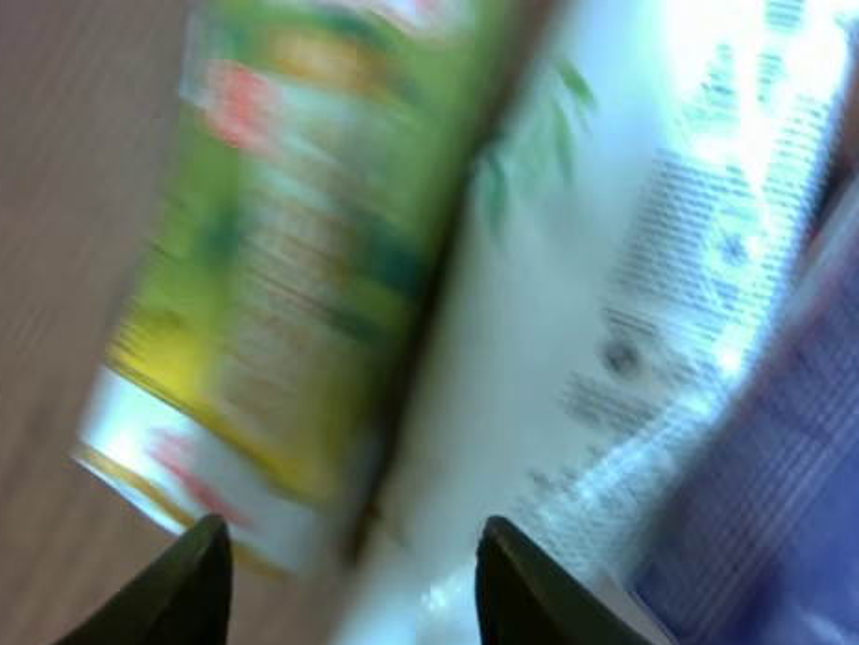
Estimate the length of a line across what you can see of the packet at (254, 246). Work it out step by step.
True size ≈ 6.3 cm
Edge pixels: (163, 221), (421, 292)
Apparent size = sqrt((421 - 163)^2 + (292 - 221)^2) = 268 px
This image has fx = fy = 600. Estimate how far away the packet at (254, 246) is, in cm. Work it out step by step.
Depth = focal length * true size / apparent size = 600 * 6.3 / 268 = 14.1 cm
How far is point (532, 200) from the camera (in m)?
0.125
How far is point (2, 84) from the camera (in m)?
0.159
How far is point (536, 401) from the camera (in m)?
0.125
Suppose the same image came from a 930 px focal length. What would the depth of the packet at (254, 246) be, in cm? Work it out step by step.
Depth = focal length * true size / apparent size = 930 * 6.3 / 268 = 21.9 cm
